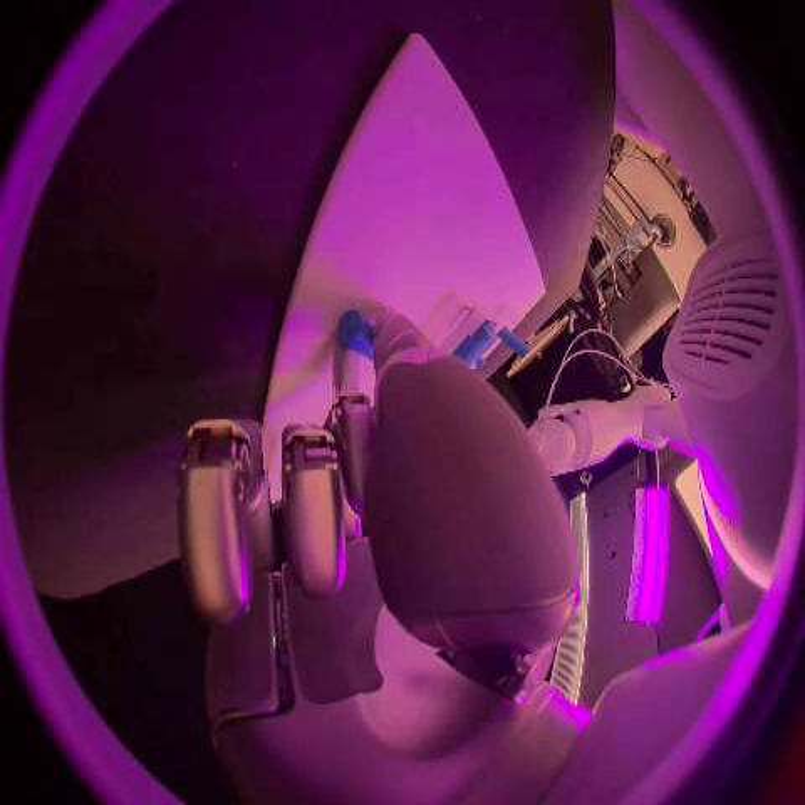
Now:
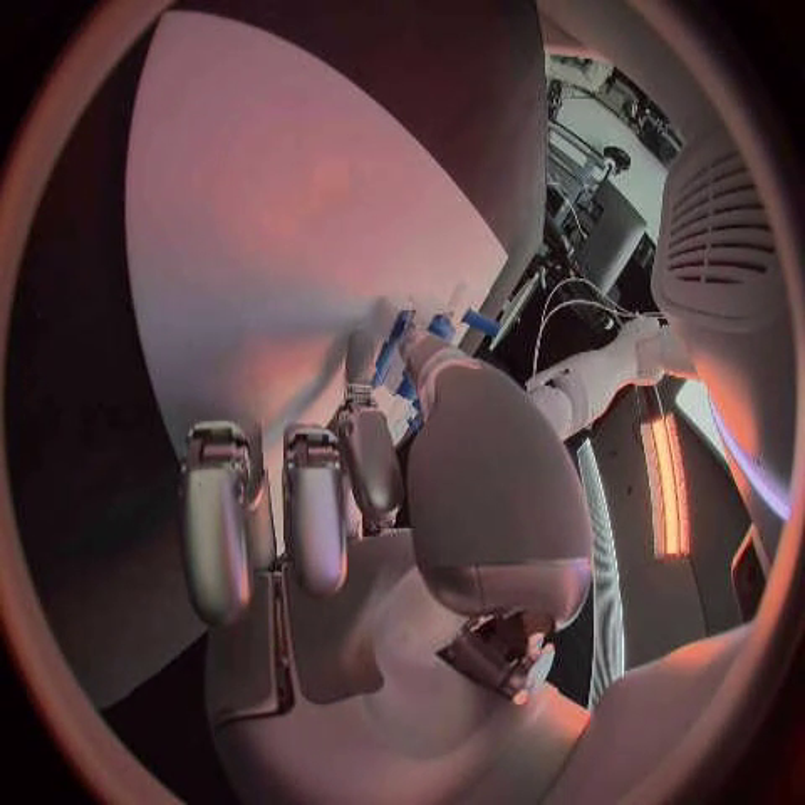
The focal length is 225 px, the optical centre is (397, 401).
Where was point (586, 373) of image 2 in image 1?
[595, 419]
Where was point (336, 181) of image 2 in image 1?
[457, 197]
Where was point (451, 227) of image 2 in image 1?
[512, 253]
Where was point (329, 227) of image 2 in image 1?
[443, 225]
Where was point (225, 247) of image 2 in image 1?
[385, 208]
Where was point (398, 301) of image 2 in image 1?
[461, 297]
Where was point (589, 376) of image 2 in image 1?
[597, 423]
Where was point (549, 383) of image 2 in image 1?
[559, 417]
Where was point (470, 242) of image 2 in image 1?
[521, 269]
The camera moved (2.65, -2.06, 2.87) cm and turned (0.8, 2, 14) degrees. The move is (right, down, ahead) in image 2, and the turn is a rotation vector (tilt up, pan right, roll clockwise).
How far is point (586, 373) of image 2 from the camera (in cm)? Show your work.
Same point in image 1: (595, 419)
Lens distortion: too large to triangulate
Depth by eye: about 33.8 cm
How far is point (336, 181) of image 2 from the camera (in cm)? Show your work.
Same point in image 1: (457, 197)
Lens distortion: too large to triangulate
Depth by eye: about 6.0 cm
